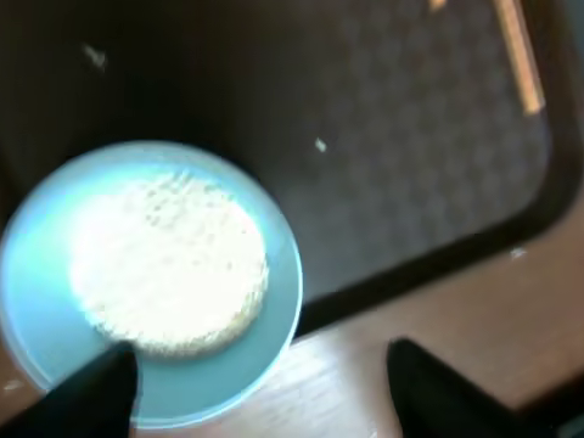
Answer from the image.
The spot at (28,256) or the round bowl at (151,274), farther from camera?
The round bowl at (151,274).
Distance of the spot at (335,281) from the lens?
21.8 cm.
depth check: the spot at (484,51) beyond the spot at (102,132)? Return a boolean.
True
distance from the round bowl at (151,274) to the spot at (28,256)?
5.2 cm.
